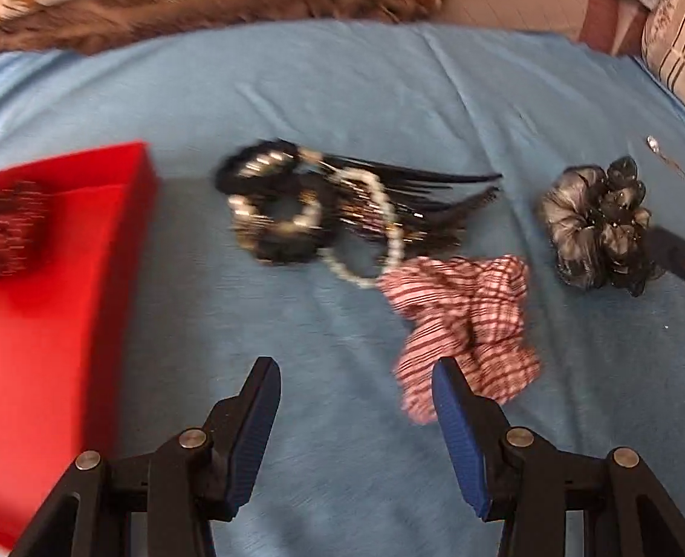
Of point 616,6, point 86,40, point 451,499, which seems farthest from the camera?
point 616,6

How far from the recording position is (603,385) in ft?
0.55

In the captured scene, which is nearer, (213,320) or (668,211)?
(213,320)

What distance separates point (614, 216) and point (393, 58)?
0.25 metres

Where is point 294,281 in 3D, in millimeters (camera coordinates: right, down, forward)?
(-25, 2, 194)

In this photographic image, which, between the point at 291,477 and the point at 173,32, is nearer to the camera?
the point at 291,477

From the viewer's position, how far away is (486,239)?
21.4 cm

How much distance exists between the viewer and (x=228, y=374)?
16.6 centimetres

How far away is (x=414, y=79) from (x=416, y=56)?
50mm

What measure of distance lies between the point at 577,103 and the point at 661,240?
25.1 cm

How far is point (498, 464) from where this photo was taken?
67mm

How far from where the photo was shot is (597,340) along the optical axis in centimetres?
18.2

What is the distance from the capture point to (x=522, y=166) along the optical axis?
249mm

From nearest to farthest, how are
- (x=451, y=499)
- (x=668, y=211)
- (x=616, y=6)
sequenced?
(x=451, y=499) → (x=668, y=211) → (x=616, y=6)

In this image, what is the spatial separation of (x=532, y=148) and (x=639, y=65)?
47.8cm

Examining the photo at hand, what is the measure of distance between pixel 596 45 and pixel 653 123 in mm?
219

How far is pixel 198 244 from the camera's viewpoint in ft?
0.66

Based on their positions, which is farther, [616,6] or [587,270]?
[616,6]

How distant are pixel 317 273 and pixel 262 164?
0.248 ft

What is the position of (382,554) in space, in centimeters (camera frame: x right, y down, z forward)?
(1.6, 11.9, 12.7)

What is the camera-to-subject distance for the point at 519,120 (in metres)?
0.28

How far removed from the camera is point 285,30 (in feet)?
1.11

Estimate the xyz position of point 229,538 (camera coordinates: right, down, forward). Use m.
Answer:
(-0.050, 0.112, 0.126)
